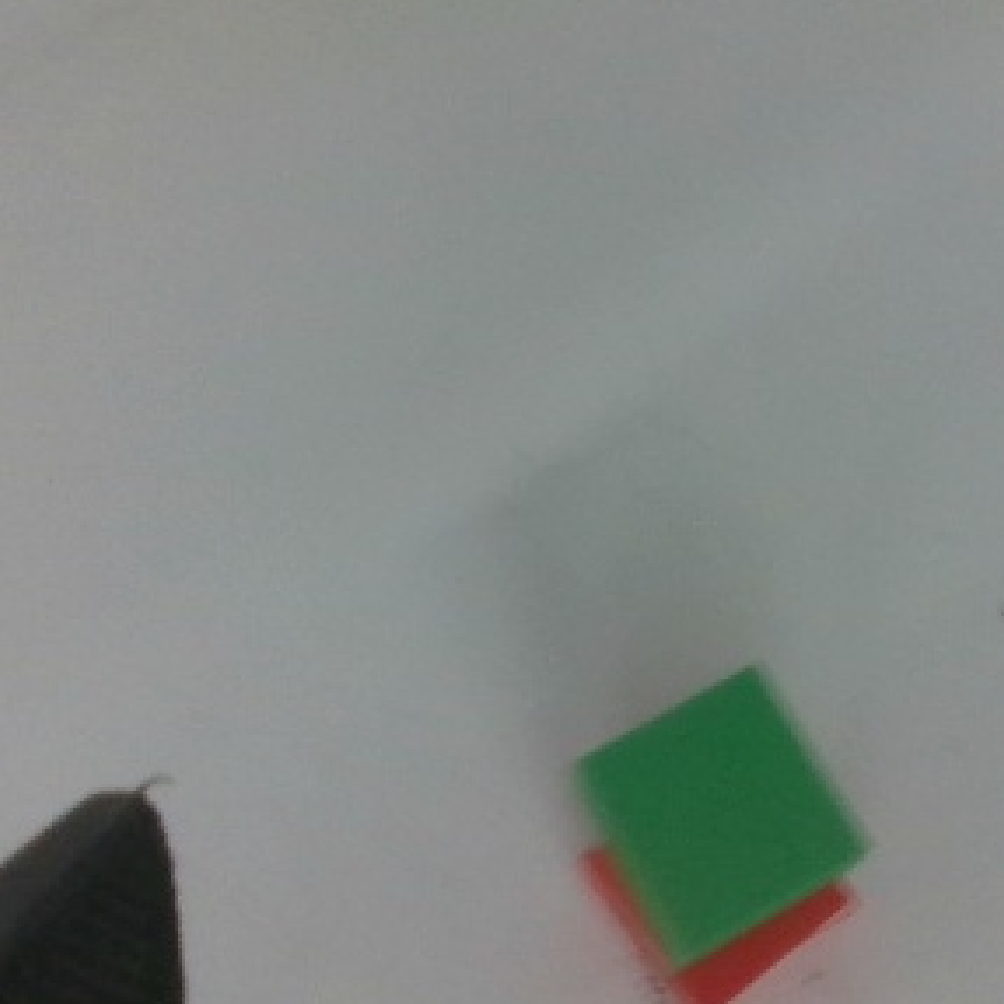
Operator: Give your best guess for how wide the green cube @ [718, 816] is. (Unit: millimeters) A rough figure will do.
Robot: 49 mm
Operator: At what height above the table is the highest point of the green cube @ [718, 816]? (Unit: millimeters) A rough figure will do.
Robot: 107 mm
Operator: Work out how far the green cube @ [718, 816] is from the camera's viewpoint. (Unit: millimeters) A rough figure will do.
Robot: 356 mm
